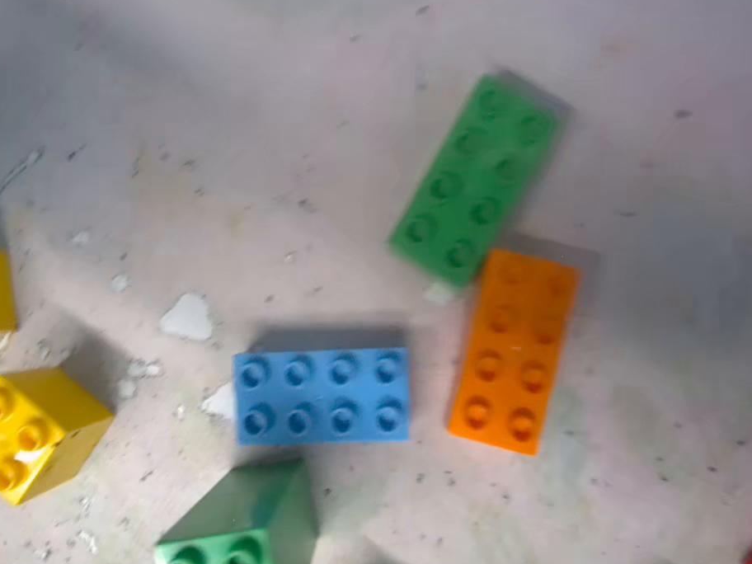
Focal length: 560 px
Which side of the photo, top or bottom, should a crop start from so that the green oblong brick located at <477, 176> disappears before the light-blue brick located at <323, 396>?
Top
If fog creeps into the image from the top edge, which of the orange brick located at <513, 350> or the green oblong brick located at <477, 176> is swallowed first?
The green oblong brick
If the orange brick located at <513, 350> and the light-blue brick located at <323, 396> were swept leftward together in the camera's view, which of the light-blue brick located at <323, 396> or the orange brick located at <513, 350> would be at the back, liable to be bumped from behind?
The orange brick
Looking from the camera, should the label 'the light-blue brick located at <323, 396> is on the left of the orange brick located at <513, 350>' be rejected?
No
